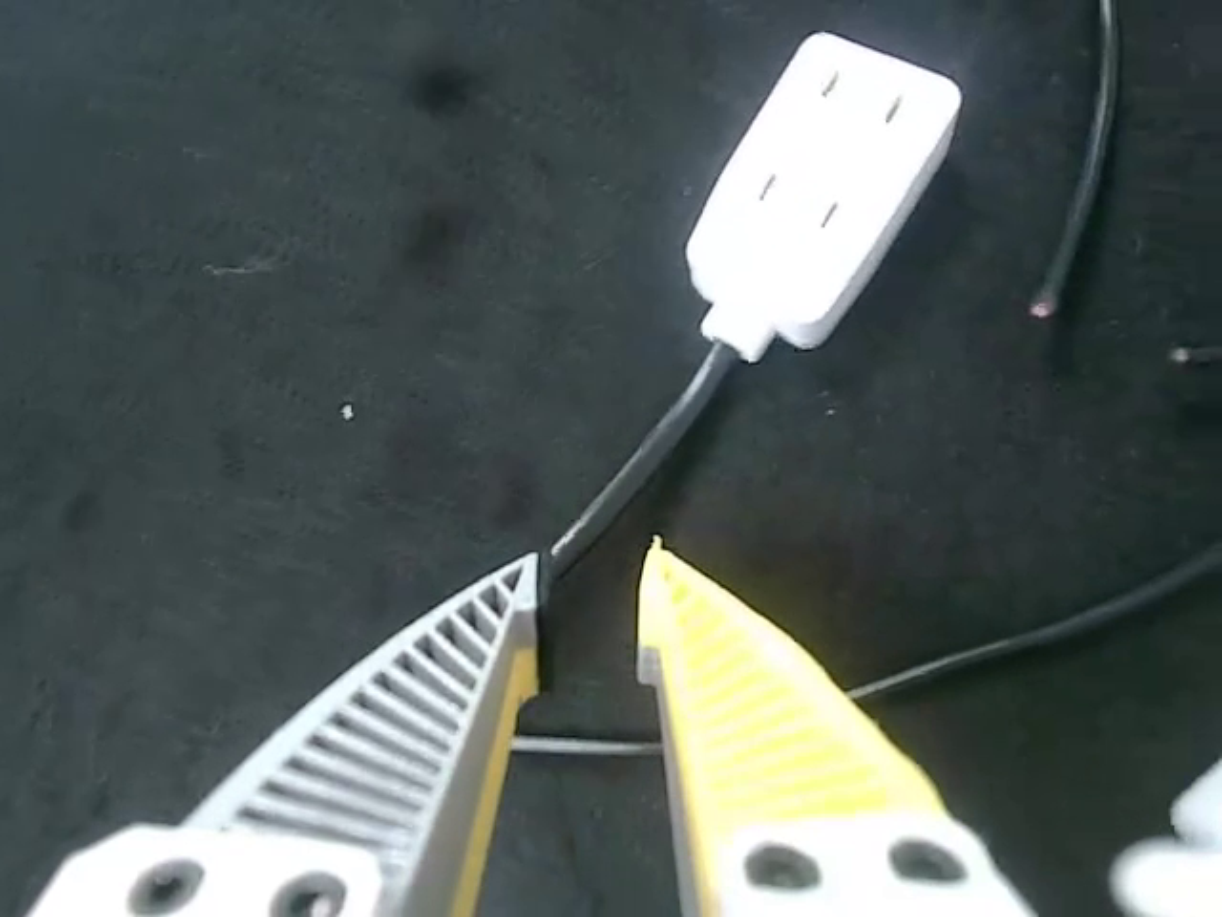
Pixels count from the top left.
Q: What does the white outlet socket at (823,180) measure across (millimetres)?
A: 32mm
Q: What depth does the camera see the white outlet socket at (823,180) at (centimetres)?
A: 15.2cm
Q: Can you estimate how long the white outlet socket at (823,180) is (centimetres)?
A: 5.7cm
